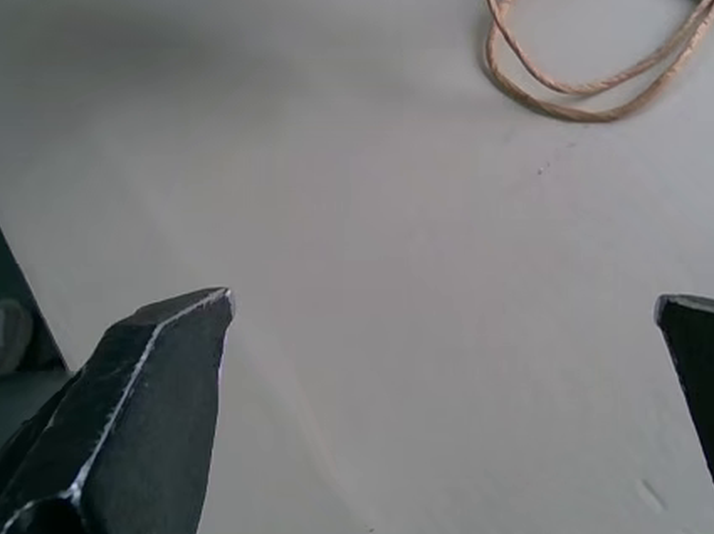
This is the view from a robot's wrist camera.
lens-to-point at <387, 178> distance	0.23 m
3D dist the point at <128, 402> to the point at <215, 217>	0.17 m
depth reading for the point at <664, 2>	0.26 m
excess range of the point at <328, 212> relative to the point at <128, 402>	0.16 m
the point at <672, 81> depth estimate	0.24 m
